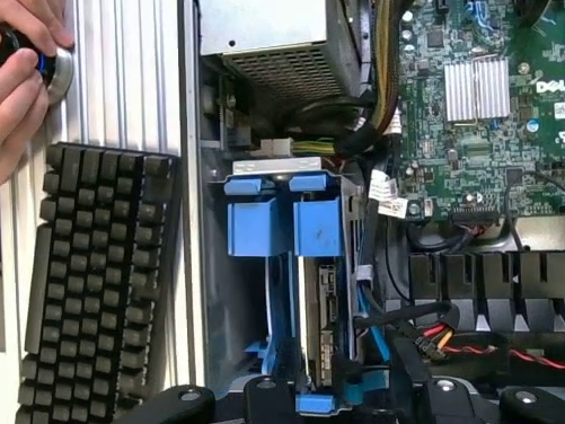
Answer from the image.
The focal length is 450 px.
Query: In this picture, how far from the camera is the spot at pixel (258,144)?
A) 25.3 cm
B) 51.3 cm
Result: A)
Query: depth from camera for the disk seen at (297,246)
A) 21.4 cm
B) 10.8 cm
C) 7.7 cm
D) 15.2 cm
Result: A)
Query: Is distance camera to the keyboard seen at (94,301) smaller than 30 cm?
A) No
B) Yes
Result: A)
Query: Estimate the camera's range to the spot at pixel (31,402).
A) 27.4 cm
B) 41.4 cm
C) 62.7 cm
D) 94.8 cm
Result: B)
